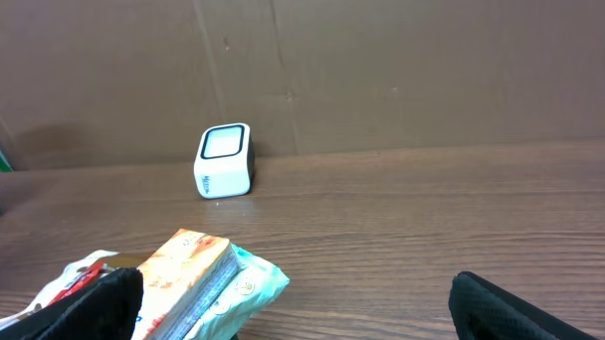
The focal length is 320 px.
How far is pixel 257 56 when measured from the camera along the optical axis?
0.583 metres

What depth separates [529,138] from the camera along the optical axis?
549 millimetres

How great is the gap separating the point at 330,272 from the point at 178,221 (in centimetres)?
26.4

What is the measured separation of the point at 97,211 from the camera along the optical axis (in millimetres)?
559

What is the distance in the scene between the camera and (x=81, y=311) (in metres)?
0.070

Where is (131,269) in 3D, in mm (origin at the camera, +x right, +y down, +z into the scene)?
(-49, 29, 91)

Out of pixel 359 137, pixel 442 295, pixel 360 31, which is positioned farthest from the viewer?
pixel 359 137

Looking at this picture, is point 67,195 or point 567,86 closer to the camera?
point 567,86

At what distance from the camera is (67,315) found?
0.066 metres

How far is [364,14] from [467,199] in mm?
324

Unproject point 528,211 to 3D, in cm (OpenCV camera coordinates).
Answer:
(27.3, 5.0, 39.0)

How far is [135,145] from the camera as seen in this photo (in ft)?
2.411

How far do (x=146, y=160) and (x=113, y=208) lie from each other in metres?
0.210

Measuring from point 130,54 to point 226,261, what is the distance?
599mm

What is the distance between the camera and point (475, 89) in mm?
532

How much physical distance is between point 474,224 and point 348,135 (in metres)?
0.289

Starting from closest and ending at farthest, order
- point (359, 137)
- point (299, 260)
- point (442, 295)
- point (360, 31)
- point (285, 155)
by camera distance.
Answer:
point (442, 295), point (299, 260), point (360, 31), point (359, 137), point (285, 155)

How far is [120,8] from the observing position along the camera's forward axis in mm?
595

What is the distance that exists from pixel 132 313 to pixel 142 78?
0.667m

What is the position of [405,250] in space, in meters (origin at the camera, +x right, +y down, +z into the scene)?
(0.115, 0.090, 0.363)

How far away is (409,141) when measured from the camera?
595mm

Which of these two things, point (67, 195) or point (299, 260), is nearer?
point (299, 260)

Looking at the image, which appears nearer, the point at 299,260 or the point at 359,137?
the point at 299,260
